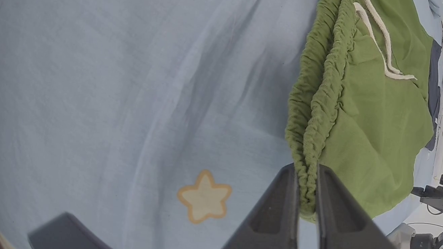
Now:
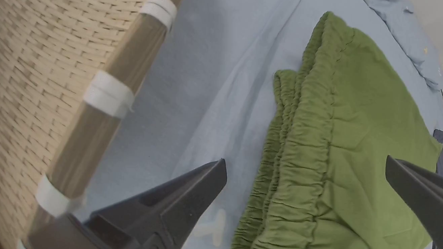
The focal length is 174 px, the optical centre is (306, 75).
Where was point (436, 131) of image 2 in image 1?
[432, 40]
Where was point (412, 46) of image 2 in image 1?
out of view
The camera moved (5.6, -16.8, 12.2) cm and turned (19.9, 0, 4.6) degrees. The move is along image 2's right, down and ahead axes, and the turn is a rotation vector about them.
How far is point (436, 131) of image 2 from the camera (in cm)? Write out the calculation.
In image 1: (432, 40)
Lens distortion: too large to triangulate
Depth by eye ≈ 51.5 cm
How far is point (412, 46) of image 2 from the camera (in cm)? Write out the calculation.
In image 1: out of view, so can't triangulate
Depth by eye ≈ 55.8 cm
